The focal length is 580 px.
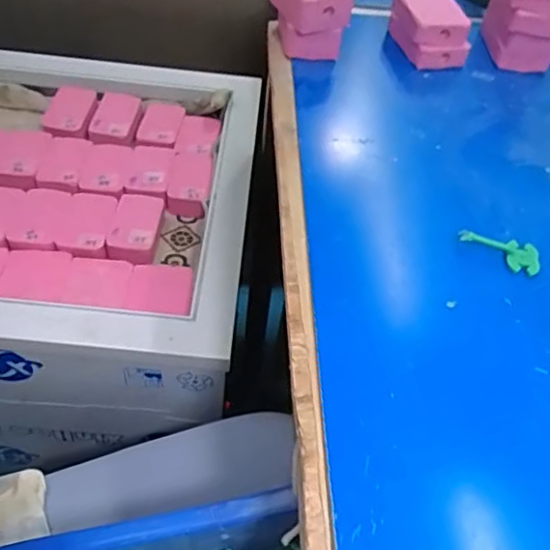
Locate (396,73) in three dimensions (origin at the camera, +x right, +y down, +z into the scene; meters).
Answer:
(0.101, -0.168, 0.474)

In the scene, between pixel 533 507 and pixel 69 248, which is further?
pixel 69 248

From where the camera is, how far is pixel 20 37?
87.2 centimetres

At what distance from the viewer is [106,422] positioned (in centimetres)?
57.6

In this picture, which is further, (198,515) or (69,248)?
(69,248)

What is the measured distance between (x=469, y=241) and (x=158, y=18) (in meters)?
0.659

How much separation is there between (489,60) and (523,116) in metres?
0.080

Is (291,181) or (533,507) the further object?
(291,181)

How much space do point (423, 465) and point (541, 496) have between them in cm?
5.2

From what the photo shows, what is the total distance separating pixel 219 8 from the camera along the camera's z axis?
0.796 metres

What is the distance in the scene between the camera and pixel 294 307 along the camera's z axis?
31.5 cm

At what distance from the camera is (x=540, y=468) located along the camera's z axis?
0.893ft

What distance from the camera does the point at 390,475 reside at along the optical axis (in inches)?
10.28

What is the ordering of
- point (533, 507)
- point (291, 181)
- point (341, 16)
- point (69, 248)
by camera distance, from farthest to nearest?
1. point (69, 248)
2. point (341, 16)
3. point (291, 181)
4. point (533, 507)

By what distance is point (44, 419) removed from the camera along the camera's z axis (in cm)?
57.7

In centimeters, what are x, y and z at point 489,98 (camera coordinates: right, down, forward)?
(17.4, -14.4, 46.5)

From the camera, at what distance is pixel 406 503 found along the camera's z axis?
255 millimetres

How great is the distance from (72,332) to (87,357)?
0.024 m

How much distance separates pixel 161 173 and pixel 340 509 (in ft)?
1.444

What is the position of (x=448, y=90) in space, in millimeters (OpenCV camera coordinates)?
(142, -152, 469)

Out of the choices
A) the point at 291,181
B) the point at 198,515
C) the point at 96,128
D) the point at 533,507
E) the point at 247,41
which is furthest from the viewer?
the point at 247,41

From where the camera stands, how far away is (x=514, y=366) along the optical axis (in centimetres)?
30.3

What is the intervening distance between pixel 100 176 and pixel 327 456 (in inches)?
16.97
